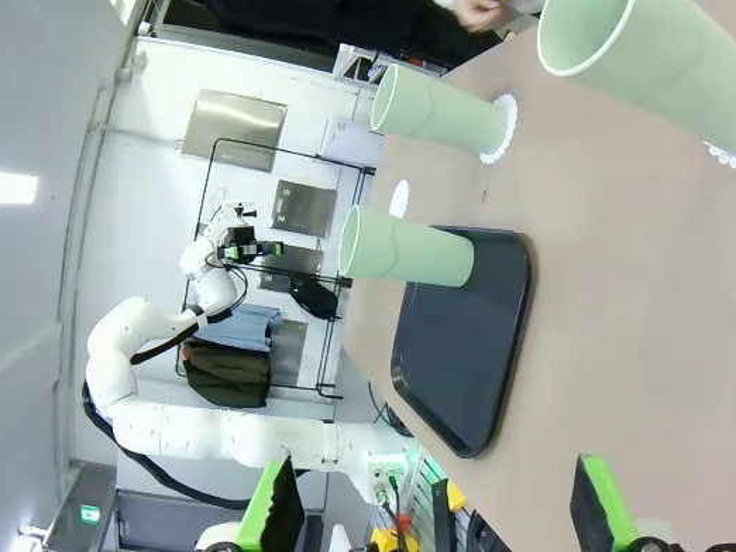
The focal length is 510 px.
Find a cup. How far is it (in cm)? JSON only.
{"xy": [387, 247], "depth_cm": 58.4}
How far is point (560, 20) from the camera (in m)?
0.257
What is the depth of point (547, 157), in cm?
51.9
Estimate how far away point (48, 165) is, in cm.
263.1
